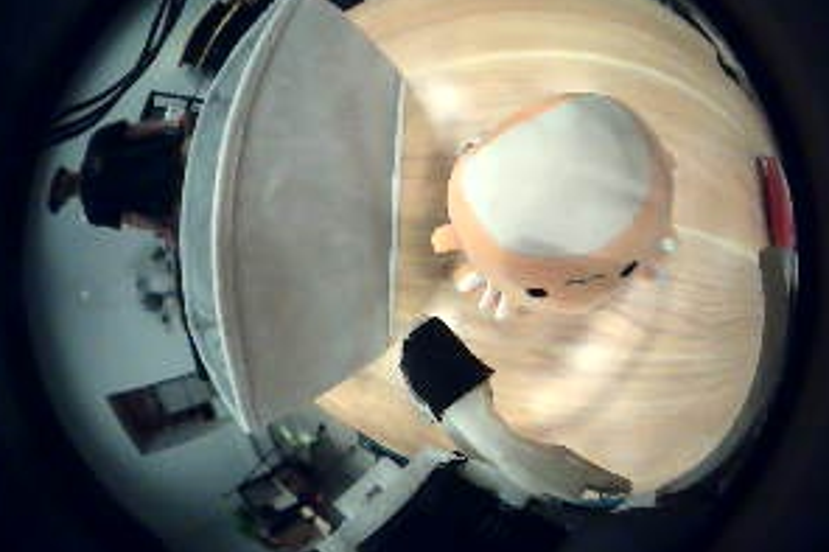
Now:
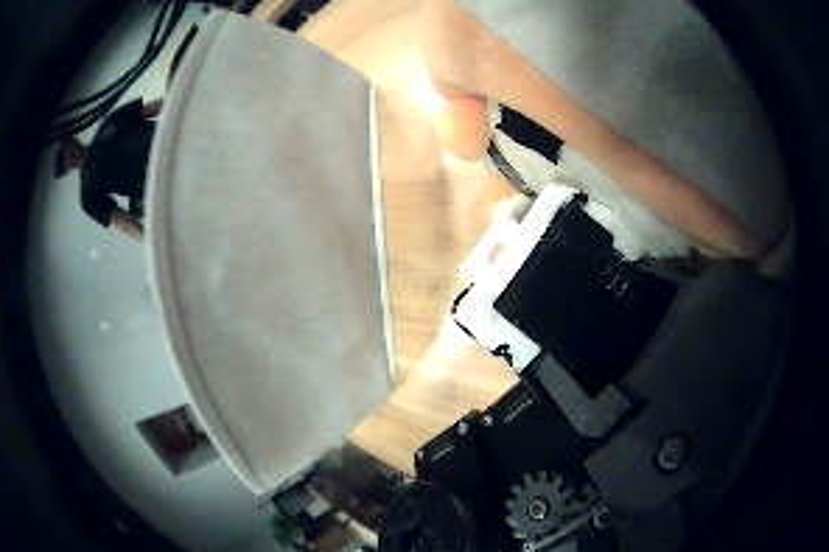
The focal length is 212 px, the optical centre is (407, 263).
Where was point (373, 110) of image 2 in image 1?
[402, 99]
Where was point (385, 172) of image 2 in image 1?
[405, 149]
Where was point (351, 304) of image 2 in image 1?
[365, 249]
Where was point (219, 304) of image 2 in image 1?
[267, 206]
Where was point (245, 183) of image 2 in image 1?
[308, 121]
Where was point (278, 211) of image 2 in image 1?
[327, 151]
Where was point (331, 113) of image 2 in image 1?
[373, 92]
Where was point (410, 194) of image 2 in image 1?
[422, 171]
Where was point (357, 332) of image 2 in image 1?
[365, 277]
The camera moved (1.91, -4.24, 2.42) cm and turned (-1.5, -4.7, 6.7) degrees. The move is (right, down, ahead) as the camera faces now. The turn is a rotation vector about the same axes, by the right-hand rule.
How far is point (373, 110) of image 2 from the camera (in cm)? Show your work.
In image 1: (402, 99)
Lens distortion: too large to triangulate
Depth ≈ 16.6 cm
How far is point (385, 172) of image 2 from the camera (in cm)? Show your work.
In image 1: (405, 149)
Lens distortion: too large to triangulate
Depth ≈ 17.2 cm
